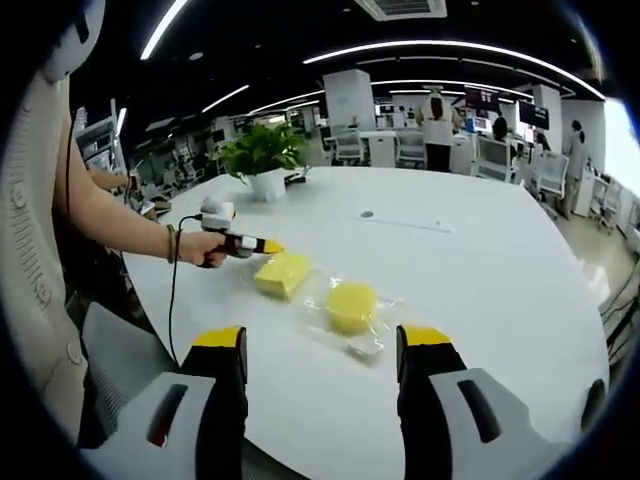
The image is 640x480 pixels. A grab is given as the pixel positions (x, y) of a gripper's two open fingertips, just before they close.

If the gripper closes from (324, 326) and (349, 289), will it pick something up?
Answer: Yes

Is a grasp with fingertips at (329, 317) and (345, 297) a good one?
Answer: No

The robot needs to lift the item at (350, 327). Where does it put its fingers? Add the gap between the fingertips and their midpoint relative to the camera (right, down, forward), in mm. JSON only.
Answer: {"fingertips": [[324, 313], [380, 308]], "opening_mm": 90, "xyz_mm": [48, 118, 317]}

